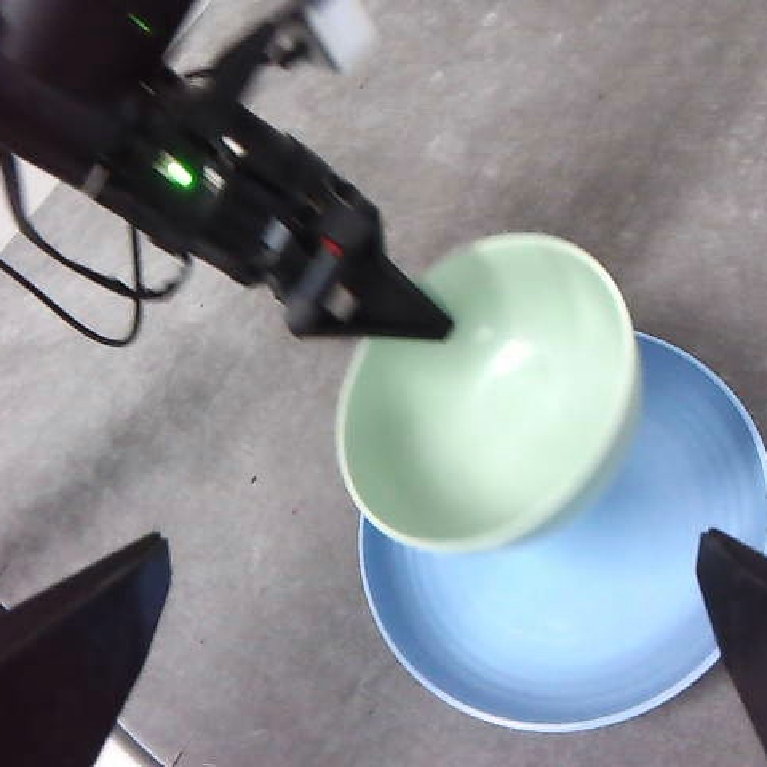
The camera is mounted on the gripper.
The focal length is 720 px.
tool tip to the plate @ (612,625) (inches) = 9
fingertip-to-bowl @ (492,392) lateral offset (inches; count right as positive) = 1
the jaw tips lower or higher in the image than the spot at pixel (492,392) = lower
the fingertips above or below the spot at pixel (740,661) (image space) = above
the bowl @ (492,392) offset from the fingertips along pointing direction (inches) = 9
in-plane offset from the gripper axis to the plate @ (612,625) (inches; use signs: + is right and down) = [3, 6]
